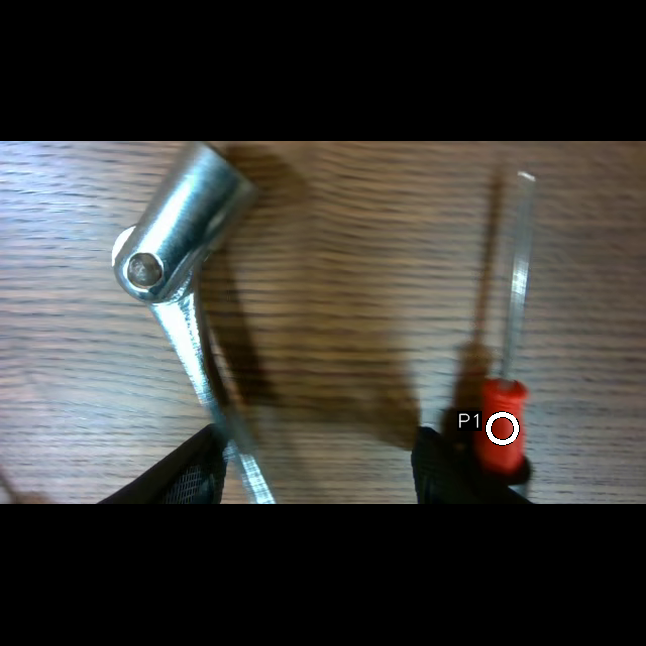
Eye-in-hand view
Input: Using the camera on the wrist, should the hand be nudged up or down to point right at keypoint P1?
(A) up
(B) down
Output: A
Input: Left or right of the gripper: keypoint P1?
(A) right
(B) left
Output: A
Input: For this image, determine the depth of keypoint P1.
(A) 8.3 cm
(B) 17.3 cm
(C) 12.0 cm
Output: A
